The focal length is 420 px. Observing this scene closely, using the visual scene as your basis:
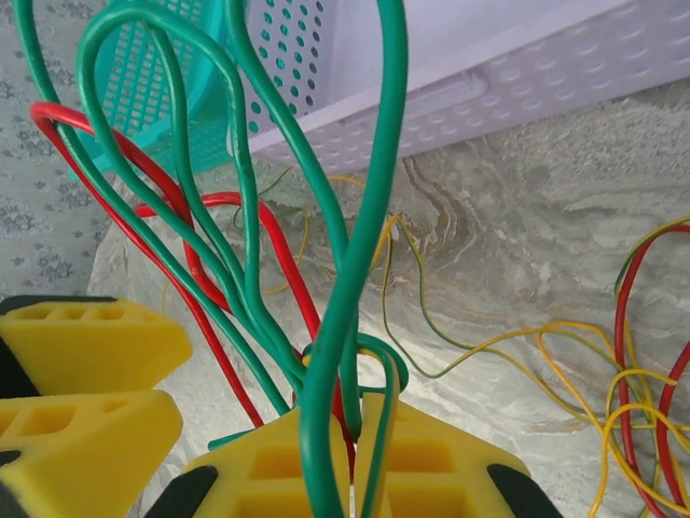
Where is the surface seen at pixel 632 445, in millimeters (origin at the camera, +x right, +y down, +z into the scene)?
(116, 75, 168)

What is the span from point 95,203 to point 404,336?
2.070 ft

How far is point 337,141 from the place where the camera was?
0.250 meters

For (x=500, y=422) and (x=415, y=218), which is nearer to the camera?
(x=500, y=422)

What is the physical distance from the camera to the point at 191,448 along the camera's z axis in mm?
364

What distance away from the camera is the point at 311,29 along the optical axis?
13.11 inches

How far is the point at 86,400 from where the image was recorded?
109mm

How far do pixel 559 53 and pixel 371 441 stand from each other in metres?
0.167

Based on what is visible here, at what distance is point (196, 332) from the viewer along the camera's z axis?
0.396 metres

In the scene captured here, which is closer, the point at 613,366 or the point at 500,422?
the point at 613,366

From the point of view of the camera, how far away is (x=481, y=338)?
22.1 centimetres

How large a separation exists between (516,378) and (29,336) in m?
0.205

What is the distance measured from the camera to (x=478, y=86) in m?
0.189

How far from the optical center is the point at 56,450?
0.092m

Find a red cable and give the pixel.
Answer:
(283, 246)

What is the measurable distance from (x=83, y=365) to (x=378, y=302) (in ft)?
0.542

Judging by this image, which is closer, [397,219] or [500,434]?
[500,434]

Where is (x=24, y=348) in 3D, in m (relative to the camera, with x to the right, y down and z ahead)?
(-0.113, 0.031, 0.146)
